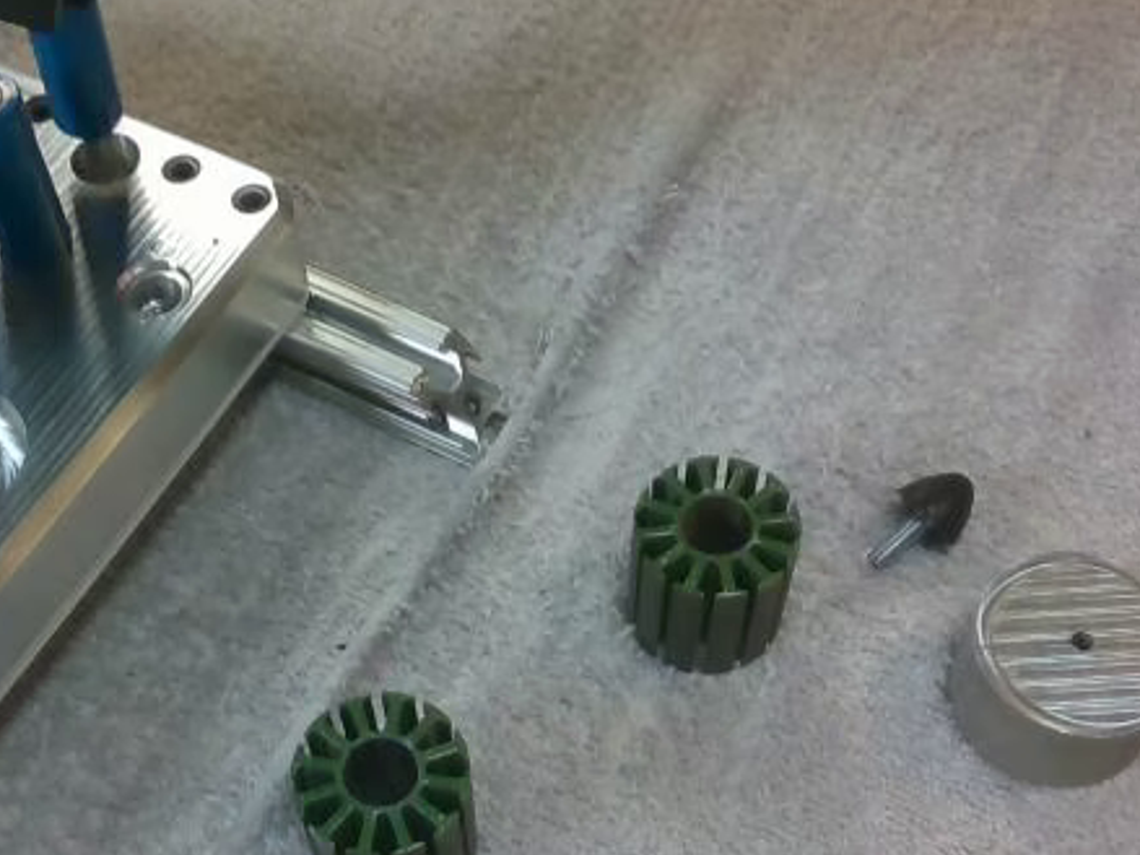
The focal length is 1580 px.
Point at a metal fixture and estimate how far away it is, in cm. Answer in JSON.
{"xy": [1071, 656], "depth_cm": 35.5}
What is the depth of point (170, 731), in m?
0.381
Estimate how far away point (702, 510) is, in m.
0.368
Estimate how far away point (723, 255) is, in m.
0.445
